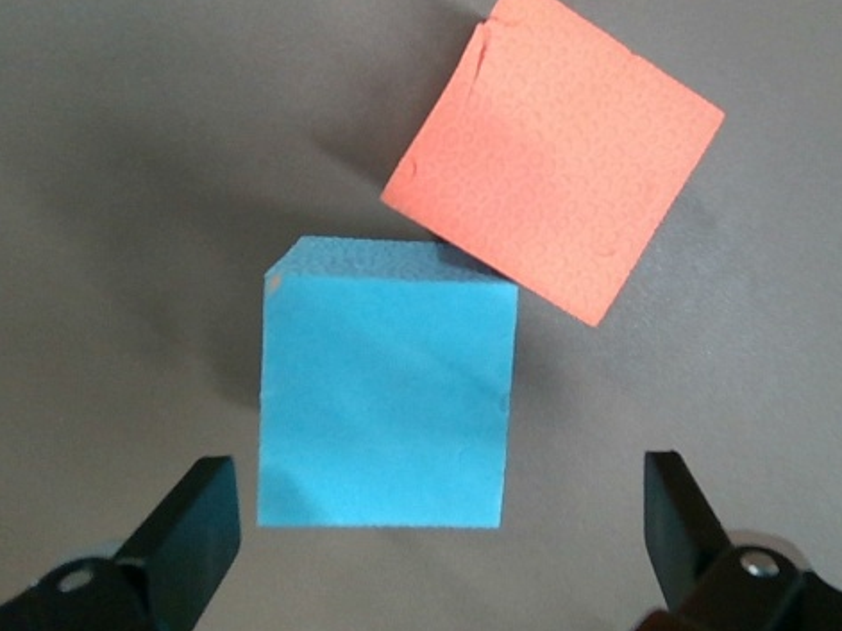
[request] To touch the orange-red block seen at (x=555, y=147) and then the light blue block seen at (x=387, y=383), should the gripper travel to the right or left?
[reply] Left.
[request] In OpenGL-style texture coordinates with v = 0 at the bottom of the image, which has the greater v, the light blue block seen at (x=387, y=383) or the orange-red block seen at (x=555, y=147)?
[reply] The orange-red block.
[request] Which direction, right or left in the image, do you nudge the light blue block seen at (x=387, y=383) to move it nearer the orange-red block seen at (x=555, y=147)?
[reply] Right.
